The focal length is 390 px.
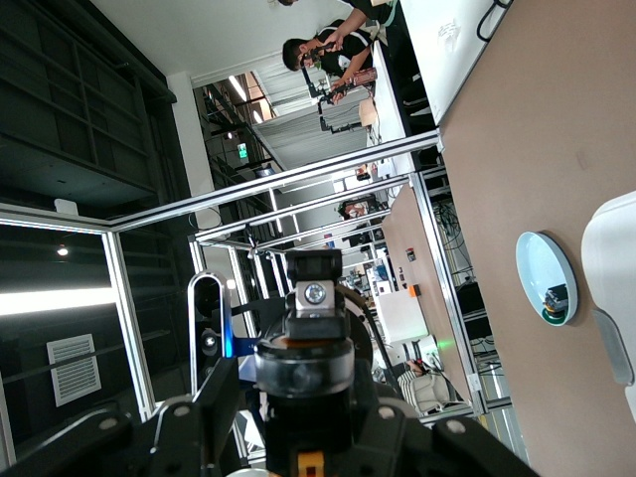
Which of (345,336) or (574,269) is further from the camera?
(574,269)

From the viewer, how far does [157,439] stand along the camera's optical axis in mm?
104

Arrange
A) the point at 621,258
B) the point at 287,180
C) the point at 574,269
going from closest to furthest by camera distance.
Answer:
the point at 621,258
the point at 574,269
the point at 287,180

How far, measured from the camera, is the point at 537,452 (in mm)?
1057

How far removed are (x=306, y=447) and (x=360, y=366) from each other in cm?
3.8

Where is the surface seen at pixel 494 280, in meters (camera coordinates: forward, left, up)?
(1.053, -0.478, -0.112)

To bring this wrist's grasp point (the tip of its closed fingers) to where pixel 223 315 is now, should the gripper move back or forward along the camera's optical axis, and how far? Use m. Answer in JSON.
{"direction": "forward", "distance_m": 0.113}

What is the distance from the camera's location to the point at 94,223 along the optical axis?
4.221 feet

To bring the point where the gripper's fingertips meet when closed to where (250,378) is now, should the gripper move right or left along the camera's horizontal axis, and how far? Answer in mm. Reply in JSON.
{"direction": "left", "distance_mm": 42}

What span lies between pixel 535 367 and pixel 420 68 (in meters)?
0.939

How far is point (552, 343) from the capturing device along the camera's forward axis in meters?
0.793

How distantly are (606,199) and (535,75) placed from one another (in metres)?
0.236

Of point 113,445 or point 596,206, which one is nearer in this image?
point 113,445

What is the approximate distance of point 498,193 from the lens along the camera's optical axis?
34.70 inches

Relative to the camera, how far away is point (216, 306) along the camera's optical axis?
0.284 meters

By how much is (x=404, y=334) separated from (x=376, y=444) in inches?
108.32

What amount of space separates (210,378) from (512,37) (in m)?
0.748

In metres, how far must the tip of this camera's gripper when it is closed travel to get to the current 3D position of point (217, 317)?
0.133

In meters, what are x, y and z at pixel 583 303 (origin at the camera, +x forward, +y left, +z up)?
(0.635, -0.439, -0.106)

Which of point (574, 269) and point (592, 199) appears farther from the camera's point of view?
point (574, 269)

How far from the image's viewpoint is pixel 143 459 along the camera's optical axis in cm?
10.1

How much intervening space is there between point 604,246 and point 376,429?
0.283m

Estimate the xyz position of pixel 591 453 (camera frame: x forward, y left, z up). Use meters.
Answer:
(0.746, -0.530, -0.418)

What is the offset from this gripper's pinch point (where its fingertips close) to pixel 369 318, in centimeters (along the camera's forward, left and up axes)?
(17.3, -5.3, -0.9)

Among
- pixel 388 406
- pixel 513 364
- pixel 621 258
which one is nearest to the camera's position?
pixel 388 406

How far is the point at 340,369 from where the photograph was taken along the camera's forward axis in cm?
12.6

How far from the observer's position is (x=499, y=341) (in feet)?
3.745
